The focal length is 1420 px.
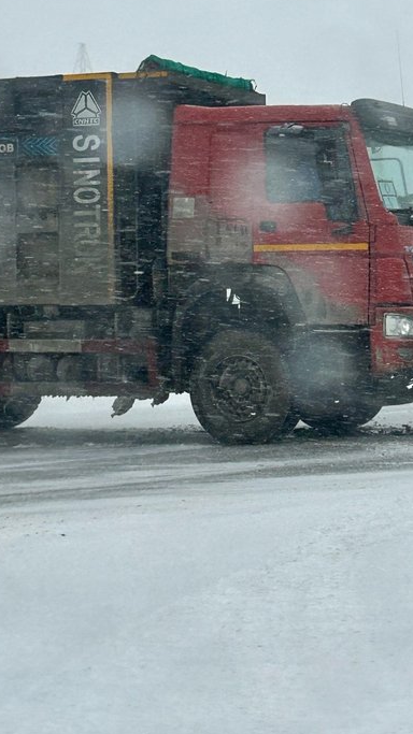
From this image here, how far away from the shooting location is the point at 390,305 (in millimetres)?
11082

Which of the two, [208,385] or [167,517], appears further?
[208,385]

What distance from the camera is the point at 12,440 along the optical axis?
1313cm

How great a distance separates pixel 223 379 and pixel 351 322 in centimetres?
113

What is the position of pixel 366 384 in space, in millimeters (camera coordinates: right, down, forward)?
(1273, 138, 11311)

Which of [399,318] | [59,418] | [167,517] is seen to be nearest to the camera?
[167,517]

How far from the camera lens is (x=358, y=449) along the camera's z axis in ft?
35.7

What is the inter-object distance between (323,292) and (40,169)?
8.74ft

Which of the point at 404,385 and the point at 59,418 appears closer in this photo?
the point at 404,385

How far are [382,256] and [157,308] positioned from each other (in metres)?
1.92

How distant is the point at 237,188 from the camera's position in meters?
11.2

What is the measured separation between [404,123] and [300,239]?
1.43 m

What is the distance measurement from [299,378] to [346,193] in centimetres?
153

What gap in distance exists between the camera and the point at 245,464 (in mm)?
10132

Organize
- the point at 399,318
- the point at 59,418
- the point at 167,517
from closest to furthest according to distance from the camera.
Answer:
the point at 167,517 < the point at 399,318 < the point at 59,418

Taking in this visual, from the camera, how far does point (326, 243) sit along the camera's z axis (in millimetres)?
11109

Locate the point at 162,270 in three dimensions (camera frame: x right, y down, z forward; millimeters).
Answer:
(-356, -789, 11558)

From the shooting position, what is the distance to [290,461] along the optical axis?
10.2 meters

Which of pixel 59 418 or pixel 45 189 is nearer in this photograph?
pixel 45 189

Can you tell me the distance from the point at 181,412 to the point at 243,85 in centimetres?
442

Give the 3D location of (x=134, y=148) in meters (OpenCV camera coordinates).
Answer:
(-0.59, -1.79, 11.57)

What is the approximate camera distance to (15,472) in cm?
1023

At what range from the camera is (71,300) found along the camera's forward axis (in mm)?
11910
